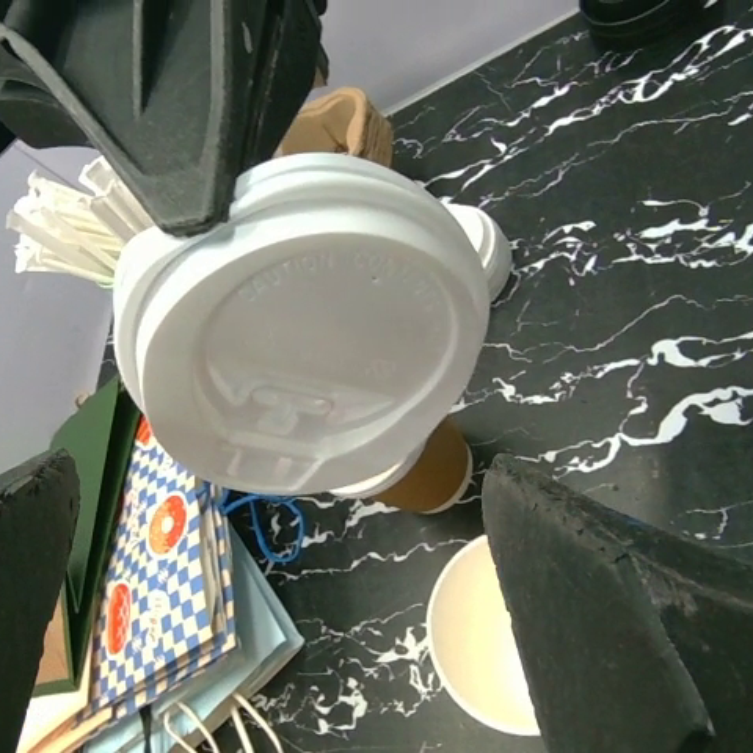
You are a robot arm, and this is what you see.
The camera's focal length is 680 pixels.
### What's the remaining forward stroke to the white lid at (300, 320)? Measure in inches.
About 0.8 in.

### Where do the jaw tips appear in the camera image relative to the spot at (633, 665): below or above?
Above.

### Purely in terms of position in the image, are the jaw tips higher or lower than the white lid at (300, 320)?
Lower.

